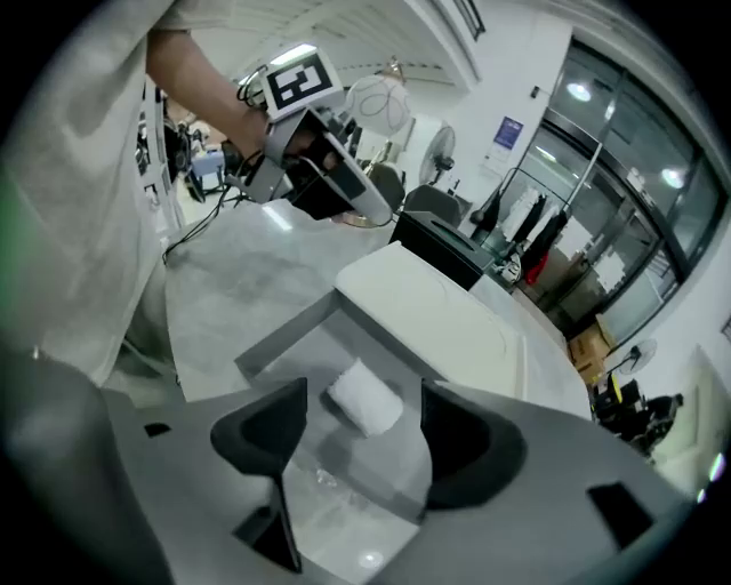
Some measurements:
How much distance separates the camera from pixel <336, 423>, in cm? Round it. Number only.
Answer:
15
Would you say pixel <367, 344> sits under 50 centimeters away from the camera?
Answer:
Yes.
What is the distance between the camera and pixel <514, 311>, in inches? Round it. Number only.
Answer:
16
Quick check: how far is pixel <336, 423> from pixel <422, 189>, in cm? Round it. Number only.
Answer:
126
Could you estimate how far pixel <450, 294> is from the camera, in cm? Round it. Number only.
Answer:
22
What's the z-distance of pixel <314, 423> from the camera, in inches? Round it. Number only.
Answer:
6
